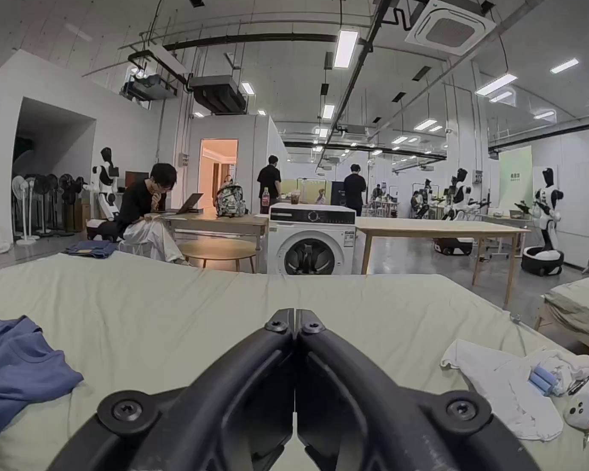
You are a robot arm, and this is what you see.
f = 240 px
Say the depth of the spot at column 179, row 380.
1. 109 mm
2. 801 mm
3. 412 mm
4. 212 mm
3
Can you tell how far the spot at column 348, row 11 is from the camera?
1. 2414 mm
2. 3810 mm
2
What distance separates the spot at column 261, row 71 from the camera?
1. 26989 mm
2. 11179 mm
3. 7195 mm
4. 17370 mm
3
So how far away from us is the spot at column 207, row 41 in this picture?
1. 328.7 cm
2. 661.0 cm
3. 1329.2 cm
1
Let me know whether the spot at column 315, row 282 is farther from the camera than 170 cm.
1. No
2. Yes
1
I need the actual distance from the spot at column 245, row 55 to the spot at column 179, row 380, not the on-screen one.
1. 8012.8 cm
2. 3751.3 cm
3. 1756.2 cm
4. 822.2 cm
4
